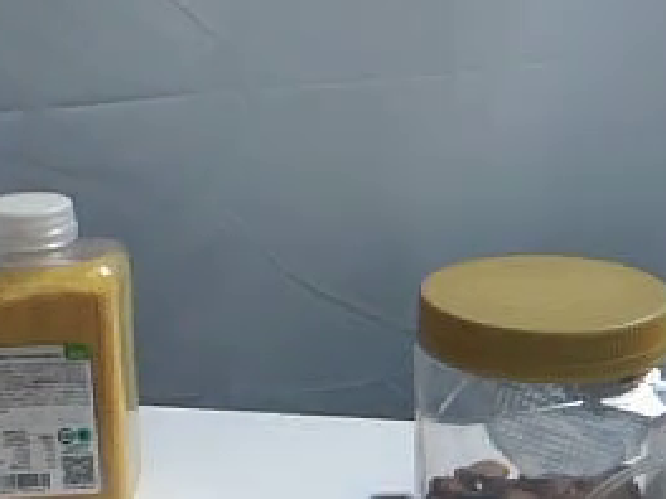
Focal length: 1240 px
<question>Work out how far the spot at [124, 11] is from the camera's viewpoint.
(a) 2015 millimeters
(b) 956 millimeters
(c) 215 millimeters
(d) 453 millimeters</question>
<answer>b</answer>
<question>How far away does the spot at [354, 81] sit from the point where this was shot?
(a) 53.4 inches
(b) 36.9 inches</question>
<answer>b</answer>
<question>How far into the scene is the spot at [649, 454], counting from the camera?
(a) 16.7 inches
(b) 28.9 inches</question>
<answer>a</answer>
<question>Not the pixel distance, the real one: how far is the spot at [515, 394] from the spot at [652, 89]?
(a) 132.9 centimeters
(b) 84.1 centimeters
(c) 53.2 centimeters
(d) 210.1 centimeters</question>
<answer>c</answer>
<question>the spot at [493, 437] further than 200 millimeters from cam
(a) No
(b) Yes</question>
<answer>b</answer>
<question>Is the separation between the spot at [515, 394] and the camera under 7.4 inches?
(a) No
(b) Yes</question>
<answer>a</answer>
